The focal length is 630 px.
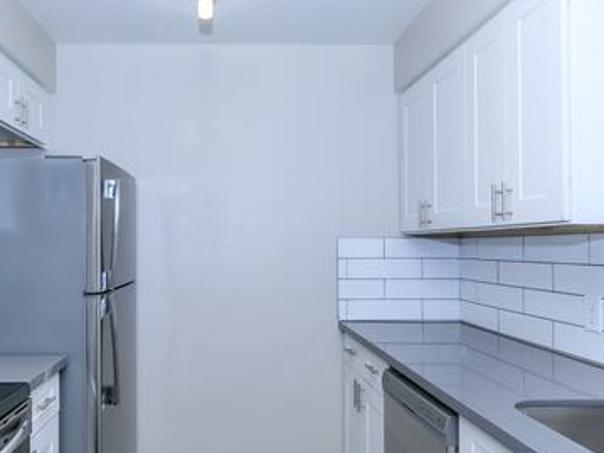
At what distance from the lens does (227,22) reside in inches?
120

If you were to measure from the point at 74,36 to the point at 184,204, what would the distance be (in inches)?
40.2

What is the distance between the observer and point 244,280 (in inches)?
130

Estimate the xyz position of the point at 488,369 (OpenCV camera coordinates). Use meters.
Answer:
(0.60, 0.47, 2.13)

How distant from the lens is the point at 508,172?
2.20 metres

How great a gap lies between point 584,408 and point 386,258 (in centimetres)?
178

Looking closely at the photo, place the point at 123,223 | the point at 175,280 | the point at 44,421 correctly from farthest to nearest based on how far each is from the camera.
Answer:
the point at 175,280 > the point at 123,223 > the point at 44,421

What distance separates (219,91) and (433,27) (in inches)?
43.7

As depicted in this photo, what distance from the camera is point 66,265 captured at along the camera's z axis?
2.27 metres

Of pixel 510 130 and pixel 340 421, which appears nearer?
pixel 510 130

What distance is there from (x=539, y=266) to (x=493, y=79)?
30.7 inches

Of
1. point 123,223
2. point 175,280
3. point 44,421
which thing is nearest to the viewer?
point 44,421

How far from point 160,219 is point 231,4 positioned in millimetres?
1118

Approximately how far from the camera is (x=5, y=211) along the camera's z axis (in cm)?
226

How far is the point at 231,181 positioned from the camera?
3.32 metres

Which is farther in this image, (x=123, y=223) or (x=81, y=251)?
(x=123, y=223)

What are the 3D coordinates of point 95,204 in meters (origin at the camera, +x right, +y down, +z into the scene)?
(-0.79, -0.08, 2.30)

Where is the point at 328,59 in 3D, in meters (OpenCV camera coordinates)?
(0.13, -0.88, 3.46)

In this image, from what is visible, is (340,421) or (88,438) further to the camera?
(340,421)

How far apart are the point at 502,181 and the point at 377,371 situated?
0.92 m

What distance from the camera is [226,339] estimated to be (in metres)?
3.27

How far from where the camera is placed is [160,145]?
328 cm

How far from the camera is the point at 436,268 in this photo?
3.46 metres
